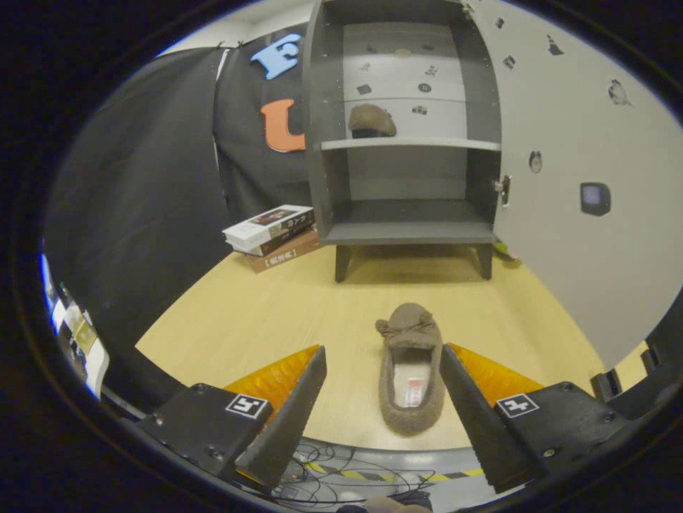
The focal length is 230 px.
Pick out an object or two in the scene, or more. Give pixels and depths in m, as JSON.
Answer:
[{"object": "grey shoe cabinet", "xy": [407, 228], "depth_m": 0.440}]

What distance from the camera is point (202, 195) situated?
2.728ft

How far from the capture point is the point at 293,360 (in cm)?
12.6

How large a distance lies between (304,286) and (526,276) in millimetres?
532

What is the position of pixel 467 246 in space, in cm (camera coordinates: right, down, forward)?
(36.0, -3.5, 60.0)

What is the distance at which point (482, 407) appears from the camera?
0.205 ft

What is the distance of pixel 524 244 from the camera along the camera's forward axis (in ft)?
0.881

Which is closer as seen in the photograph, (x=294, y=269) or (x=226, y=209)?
(x=294, y=269)

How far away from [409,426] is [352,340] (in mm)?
182

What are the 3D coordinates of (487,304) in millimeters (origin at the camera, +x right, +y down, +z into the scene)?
(275, 104, 371)

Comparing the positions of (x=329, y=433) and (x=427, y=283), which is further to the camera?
(x=427, y=283)

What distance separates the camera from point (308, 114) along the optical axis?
1.026 ft

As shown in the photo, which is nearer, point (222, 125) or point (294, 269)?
point (294, 269)

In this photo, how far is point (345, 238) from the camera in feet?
1.401

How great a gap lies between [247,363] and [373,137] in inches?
19.11

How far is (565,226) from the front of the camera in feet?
0.562

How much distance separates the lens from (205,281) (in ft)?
1.984

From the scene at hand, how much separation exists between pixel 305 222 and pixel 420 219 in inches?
13.87
